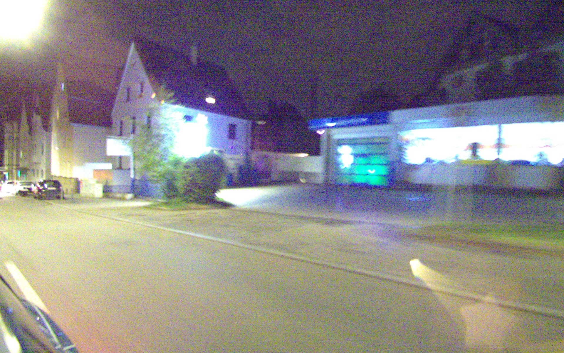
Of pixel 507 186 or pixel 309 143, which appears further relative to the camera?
pixel 309 143

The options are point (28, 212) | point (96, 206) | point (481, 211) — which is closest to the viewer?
point (481, 211)

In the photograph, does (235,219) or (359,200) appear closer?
(235,219)

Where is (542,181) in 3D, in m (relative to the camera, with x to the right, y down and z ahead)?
(11.93, 0.24, 13.22)

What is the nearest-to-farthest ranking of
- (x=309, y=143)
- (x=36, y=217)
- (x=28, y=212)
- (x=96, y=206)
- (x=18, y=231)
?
(x=18, y=231)
(x=36, y=217)
(x=28, y=212)
(x=96, y=206)
(x=309, y=143)

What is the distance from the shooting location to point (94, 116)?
1223 inches

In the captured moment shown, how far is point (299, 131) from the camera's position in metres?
47.0

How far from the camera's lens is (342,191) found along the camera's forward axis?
16.6 m

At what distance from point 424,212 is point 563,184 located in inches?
322

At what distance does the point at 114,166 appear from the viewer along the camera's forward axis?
28929 millimetres

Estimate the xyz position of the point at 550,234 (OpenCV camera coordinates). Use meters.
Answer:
(5.61, 1.17, 6.03)

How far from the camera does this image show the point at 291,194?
1623 centimetres

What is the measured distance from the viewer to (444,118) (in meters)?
15.6

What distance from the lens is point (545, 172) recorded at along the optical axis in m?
13.1

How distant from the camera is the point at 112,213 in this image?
42.1 ft

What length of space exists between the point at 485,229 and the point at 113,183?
2552 cm

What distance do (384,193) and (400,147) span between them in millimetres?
4139

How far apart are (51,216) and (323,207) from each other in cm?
1126

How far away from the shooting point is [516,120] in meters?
13.7

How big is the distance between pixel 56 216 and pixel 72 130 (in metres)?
21.7

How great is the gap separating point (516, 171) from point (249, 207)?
41.6 ft

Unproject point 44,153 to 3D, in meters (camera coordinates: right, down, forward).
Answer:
(-30.29, -2.79, 38.11)

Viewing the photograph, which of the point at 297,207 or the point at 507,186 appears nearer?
the point at 297,207
